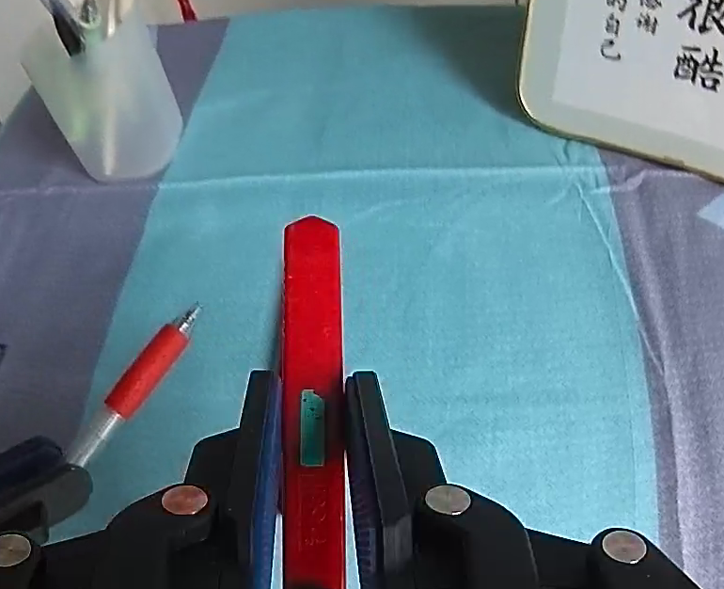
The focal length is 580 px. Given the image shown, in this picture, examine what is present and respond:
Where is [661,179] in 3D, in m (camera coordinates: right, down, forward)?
(0.163, -0.058, 0.279)

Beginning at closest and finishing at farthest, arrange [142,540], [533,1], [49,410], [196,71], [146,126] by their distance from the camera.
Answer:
[142,540]
[49,410]
[533,1]
[146,126]
[196,71]

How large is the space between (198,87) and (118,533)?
35.7 cm

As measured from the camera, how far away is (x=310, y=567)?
106mm

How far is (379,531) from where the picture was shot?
3.03 inches

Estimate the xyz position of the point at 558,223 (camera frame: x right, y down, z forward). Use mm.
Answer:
(98, -33, 274)

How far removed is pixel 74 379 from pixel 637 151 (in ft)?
1.041

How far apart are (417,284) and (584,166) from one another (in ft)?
0.381

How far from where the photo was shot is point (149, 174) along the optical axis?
32.6 centimetres

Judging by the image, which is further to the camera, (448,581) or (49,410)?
(49,410)

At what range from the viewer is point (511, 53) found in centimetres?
35.4

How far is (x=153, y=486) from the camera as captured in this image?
0.224 metres

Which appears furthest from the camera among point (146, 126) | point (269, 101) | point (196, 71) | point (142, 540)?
point (196, 71)

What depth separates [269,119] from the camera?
34.0 cm

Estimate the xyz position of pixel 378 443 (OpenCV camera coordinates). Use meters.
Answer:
(0.003, 0.025, 0.095)

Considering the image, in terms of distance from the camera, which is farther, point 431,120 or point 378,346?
point 431,120

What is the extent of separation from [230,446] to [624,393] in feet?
0.607

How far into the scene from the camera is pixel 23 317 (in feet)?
0.911

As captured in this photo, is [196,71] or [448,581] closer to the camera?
[448,581]

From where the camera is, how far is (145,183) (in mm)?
323

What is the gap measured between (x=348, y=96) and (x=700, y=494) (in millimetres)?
292

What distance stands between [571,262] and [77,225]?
0.272 metres

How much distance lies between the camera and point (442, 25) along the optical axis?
1.246 ft
